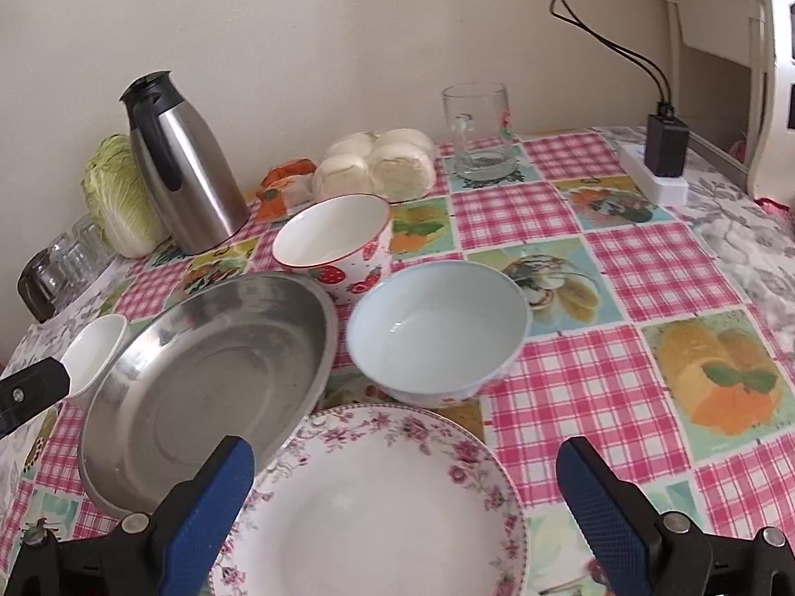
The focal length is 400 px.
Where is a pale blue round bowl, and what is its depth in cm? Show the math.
Position in the image: (440, 333)
Opposite edges: (371, 381), (508, 276)
Span in pixels = sqrt((508 - 371)**2 + (381 - 276)**2) = 173 px
Actual span ~ 11.4 cm
Distance from the camera = focal length * actual span / span in pixels = 400 * 11.4 / 173 = 26.4 cm
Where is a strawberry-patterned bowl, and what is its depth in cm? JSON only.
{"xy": [333, 243], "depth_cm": 39.8}
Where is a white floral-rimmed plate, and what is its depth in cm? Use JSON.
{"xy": [369, 553], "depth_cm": 19.9}
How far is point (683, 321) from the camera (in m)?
0.258
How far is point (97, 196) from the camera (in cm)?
45.0
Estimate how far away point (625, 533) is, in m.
0.066
